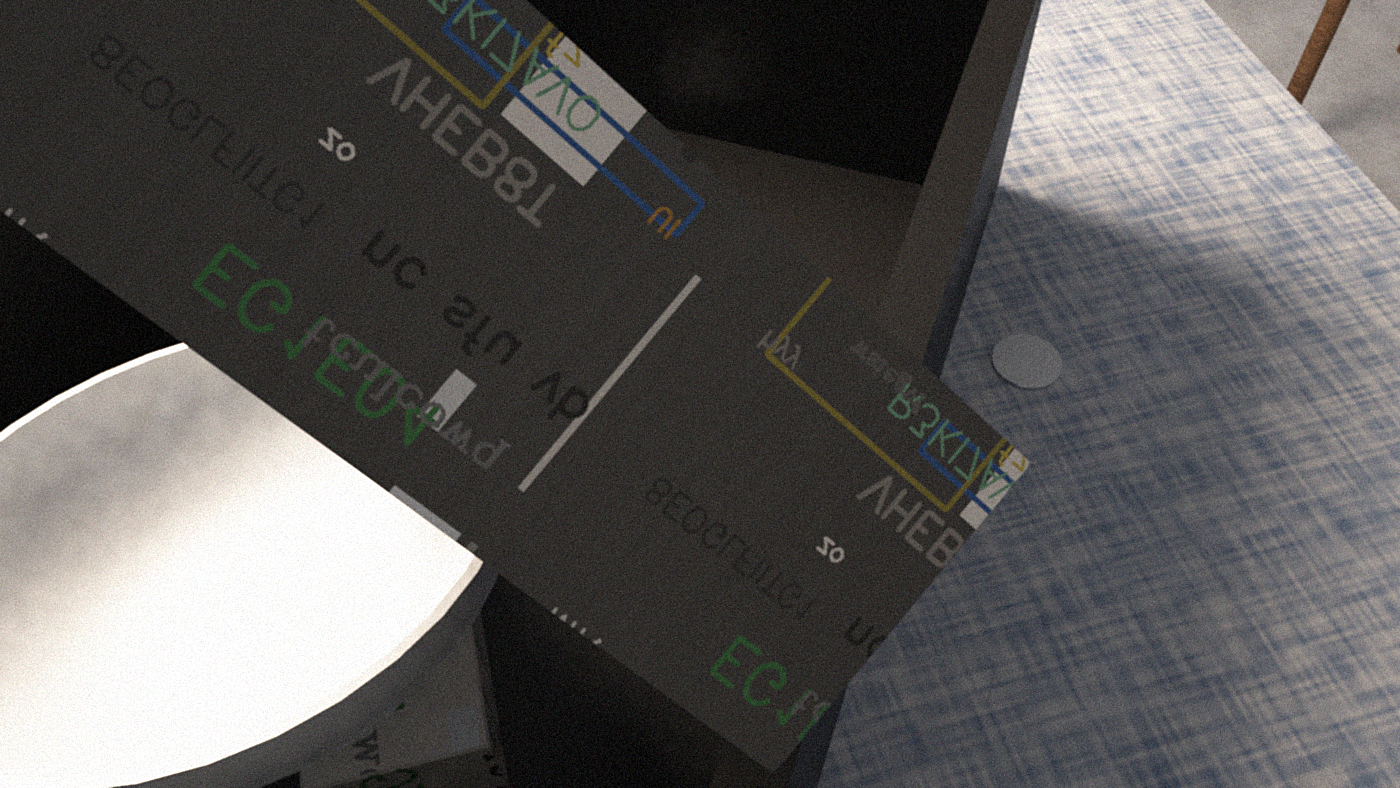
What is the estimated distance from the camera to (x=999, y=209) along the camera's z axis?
0.489 metres

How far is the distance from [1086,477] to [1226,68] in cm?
24.6

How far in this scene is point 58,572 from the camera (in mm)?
330

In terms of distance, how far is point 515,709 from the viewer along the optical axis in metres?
0.357

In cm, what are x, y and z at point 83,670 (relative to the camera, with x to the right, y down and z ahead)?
(-16.1, 7.2, 31.3)

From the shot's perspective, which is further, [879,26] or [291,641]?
[879,26]

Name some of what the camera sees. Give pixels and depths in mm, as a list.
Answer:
- bowl (203, 588): 334 mm

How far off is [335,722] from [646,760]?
121mm

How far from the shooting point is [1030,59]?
0.549 metres

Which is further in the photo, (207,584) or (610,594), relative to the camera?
(207,584)

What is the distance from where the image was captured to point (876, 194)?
1.612 ft

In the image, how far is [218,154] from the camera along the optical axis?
14.0 cm

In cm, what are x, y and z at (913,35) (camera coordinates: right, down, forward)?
(7.9, -13.2, 44.2)

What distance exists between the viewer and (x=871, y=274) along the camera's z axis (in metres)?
0.464

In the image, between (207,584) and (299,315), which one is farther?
(207,584)

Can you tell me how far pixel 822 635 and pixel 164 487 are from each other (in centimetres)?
25.4

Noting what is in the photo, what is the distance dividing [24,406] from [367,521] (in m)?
0.146

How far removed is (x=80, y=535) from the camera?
338 mm
